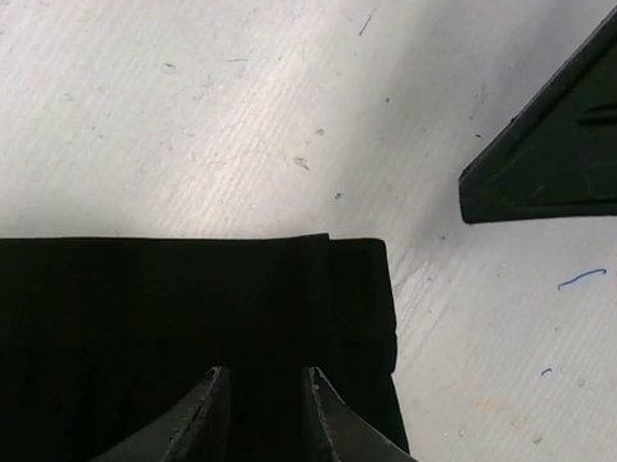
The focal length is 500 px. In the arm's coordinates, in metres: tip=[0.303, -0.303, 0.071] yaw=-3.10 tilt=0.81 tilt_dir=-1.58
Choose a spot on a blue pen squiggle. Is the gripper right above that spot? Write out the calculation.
Blue pen squiggle: at (582, 279)
Going straight down, the gripper lands at: (265, 350)
Gap right in the picture ≈ 0.140 m
Gap up in the picture ≈ 0.029 m
Picture right, in the arm's axes = (cos(yaw), sin(yaw)) = (cos(-3.10), sin(-3.10)) = (-0.999, -0.042)
Picture up, in the arm's axes = (-sin(yaw), cos(yaw)) = (0.042, -0.999)
Move = gap right × picture right + gap up × picture up = 0.140 × (-0.999, -0.042) + 0.029 × (0.042, -0.999) = (-0.139, -0.035) m
Target = tip + move = (0.303, -0.303) + (-0.139, -0.035) = (0.164, -0.338) m
Length of the move = √((-0.139)² + (-0.035)²) = 0.143 m
Lined up (within 0.02 m)? 0.143 ≥ 0.02, so no
